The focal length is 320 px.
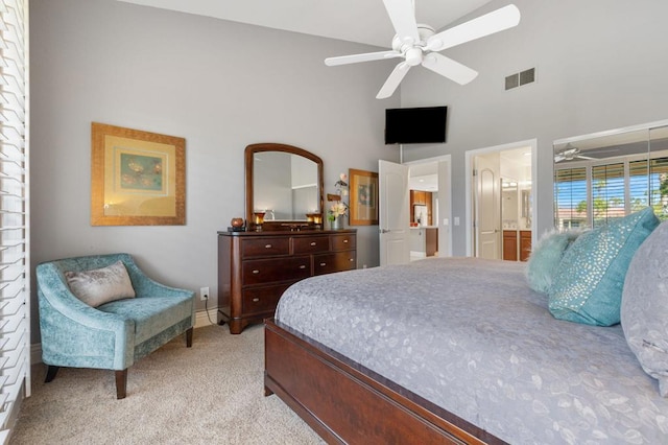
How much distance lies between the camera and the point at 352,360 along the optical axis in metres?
1.32

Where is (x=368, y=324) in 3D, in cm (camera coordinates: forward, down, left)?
(128, 41, -14)

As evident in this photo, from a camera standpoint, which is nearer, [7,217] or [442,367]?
[442,367]

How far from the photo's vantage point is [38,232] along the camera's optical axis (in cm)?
243

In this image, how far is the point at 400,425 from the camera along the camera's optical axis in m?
1.08

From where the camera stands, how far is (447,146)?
4570mm

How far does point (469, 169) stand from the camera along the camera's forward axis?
4301 millimetres

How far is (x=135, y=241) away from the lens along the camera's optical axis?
113 inches

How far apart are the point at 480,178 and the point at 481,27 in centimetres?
269

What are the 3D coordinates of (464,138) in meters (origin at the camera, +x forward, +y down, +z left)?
(4.37, -1.16, -1.81)

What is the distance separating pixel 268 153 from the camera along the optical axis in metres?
3.67

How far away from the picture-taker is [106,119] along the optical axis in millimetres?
2740

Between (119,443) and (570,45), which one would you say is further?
(570,45)

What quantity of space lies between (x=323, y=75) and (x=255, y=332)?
3.29m

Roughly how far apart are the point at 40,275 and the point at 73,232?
2.13ft

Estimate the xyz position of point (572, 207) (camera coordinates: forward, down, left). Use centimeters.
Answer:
(343, -16, -259)

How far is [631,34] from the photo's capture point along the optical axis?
2.97m

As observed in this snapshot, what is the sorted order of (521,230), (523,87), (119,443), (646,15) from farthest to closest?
1. (521,230)
2. (523,87)
3. (646,15)
4. (119,443)

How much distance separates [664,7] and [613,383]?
383cm

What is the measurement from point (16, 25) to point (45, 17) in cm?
93

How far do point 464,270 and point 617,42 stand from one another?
2957 millimetres

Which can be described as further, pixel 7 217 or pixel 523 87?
pixel 523 87

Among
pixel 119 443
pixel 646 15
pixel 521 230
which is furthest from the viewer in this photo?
pixel 521 230
